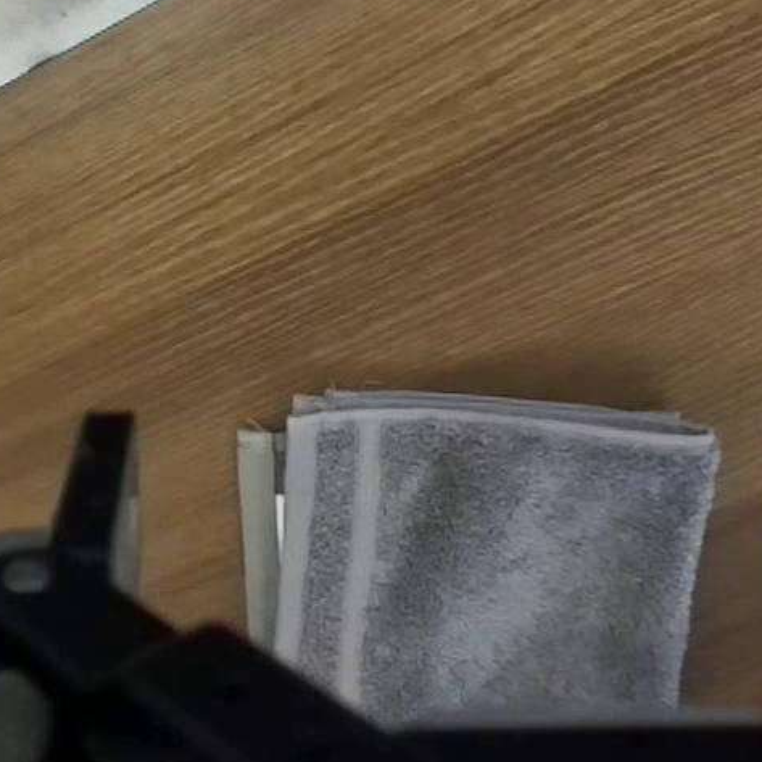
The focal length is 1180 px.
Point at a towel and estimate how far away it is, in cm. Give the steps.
Position in the image: (519, 550)
Opposite edges: (278, 550), (694, 578)
Size in the image = √((694 - 278)² + (578 - 550)²) = 417 px
Physical size ≈ 17.0 cm
Distance = focal length × physical size / size in the image = 1180 × 17.0 / 417 = 48.1 cm
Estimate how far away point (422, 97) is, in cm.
46.0
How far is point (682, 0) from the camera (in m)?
0.447
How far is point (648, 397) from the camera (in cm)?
48.4
